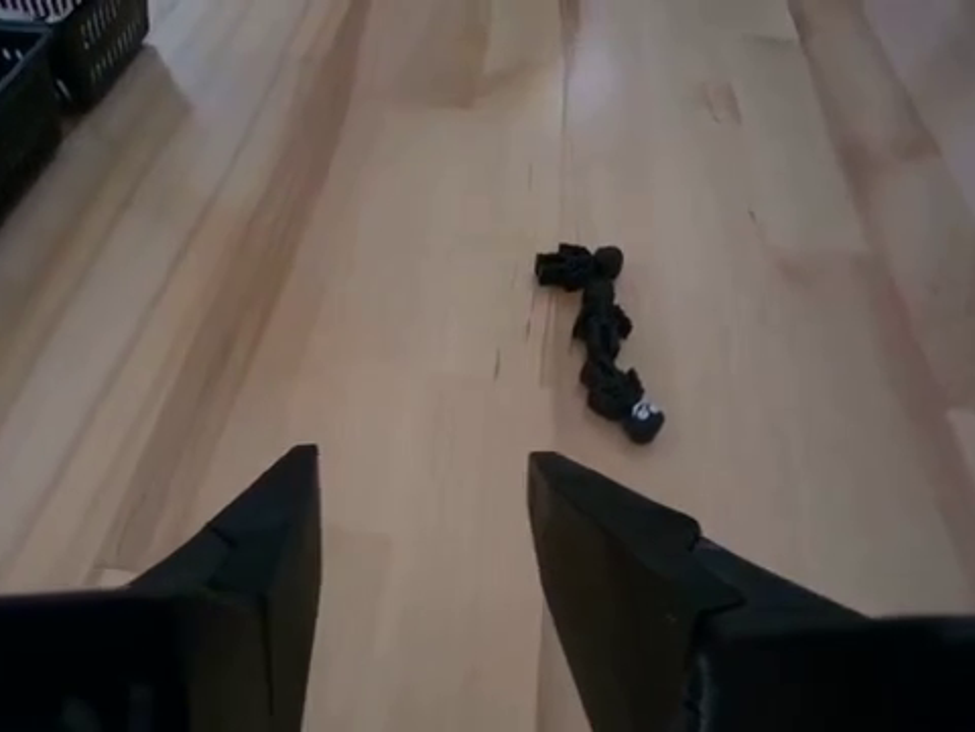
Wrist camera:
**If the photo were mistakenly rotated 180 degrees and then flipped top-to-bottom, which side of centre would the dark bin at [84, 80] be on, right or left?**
Right

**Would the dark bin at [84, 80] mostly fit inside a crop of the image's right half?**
No

